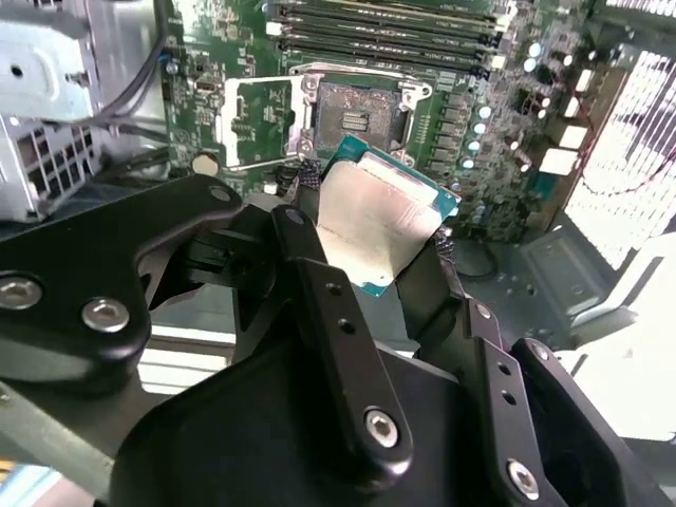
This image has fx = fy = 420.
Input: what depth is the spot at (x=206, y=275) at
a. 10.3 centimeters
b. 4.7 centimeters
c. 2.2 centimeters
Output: a.
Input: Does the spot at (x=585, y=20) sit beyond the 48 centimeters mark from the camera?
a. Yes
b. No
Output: b.
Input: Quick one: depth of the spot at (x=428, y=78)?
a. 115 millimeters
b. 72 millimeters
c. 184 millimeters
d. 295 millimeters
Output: d.
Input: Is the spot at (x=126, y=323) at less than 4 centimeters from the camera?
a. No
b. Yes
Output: a.
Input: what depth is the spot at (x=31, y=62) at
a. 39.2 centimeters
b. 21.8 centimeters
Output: b.
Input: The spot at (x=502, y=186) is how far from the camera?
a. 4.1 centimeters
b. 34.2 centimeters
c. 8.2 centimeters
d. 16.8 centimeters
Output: b.
